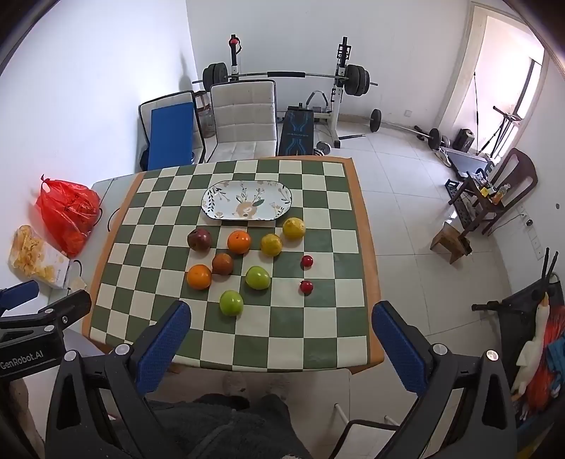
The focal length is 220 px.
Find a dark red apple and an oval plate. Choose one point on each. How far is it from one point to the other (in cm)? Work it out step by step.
Dark red apple: at (198, 239), depth: about 53.7 cm
Oval plate: at (230, 200), depth: about 66.5 cm
Difference in the image plane: about 13.6 cm
Depth difference = 66.5 - 53.7 = 12.8 cm
Straight-line distance = sqrt(difference in the image plane^2 + depth difference^2) = sqrt(13.6^2 + 12.8^2) = 18.7 cm
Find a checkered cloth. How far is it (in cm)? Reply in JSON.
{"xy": [283, 329], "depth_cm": 47.8}
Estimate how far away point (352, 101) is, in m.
2.060
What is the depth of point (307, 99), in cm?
202.2
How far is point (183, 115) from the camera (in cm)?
105.6
